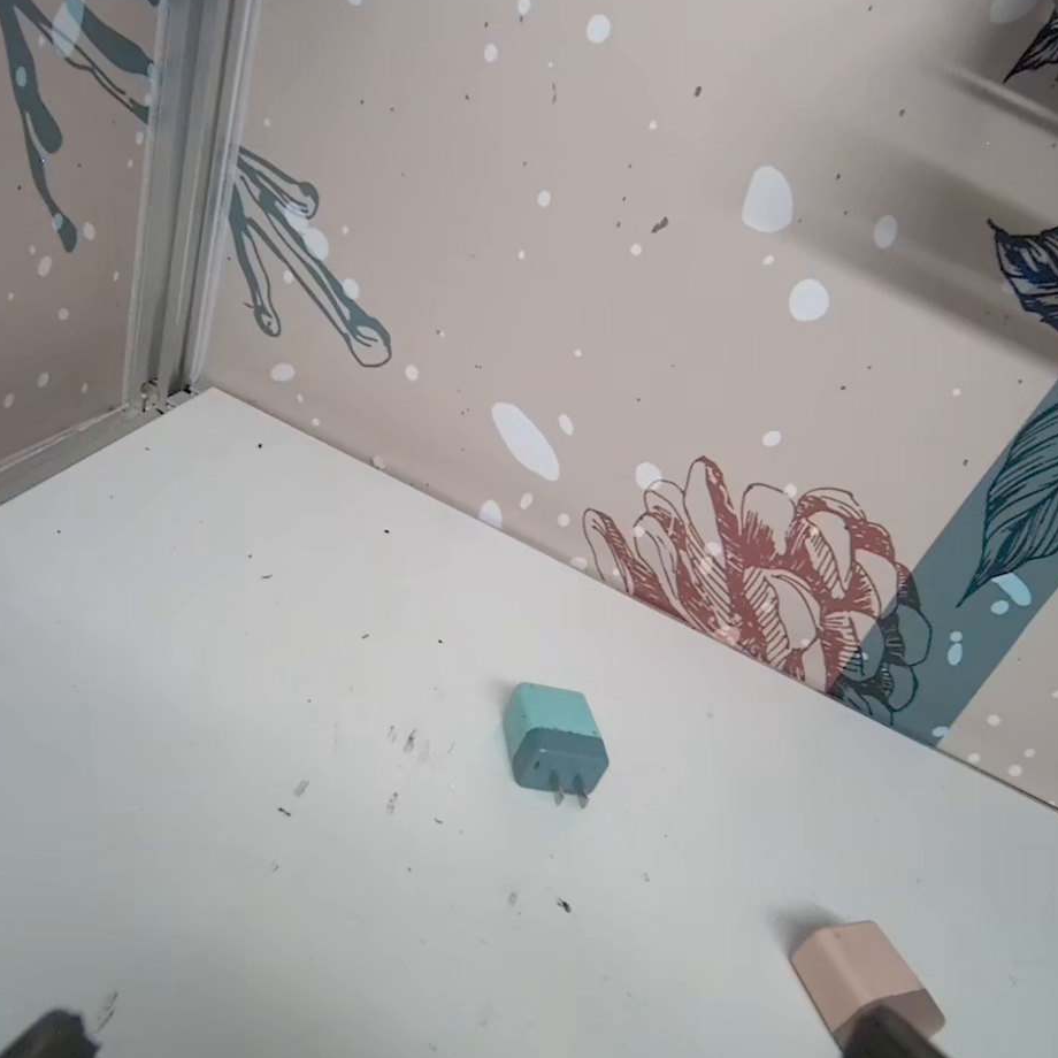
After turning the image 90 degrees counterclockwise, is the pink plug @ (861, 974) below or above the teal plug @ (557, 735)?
above

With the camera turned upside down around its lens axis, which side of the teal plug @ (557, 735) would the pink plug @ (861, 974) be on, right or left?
left

